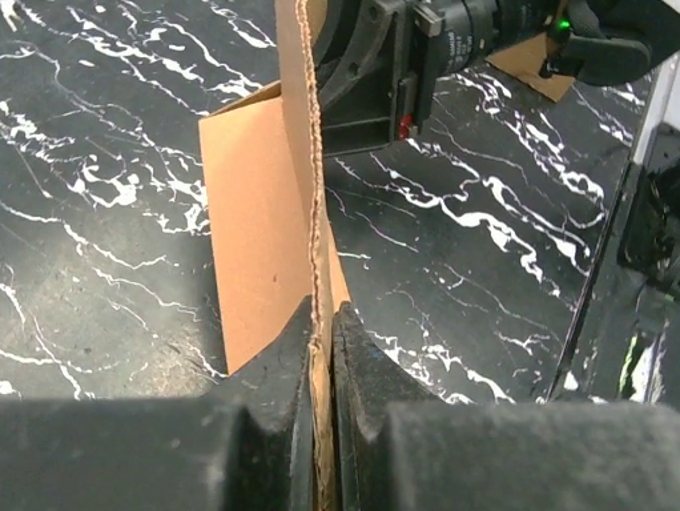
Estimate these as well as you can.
<question>Could you check if point column 383, row 222 is closer to the camera than 60 centimetres?</question>
<answer>yes</answer>
<question>Taking 30 centimetres as the threshold, is point column 81, row 29 beyond it from the camera?</question>
<answer>yes</answer>
<question>20 centimetres — is point column 80, row 81 closer than that to the camera?</question>
<answer>no</answer>
<question>Quick one: point column 624, row 385 nearer the lens than point column 498, row 116?</question>
<answer>yes</answer>
<question>Quick one: depth of point column 539, row 258? Report lengths in cm. Leave out the unit.</question>
<answer>41.6</answer>
<question>So how far away from us is point column 495, row 336 in this picture? Report lengths in cm. Leave out the unit.</question>
<answer>37.4</answer>
<question>If you measured straight from point column 383, row 222 to point column 495, row 336 with a ruler, what would you get? Report lengths in cm. Leave out the unit.</question>
<answer>11.4</answer>
<question>What's the distance between point column 80, row 81 and point column 624, row 385? Report lengths in cm. Leave out the unit.</question>
<answer>45.7</answer>
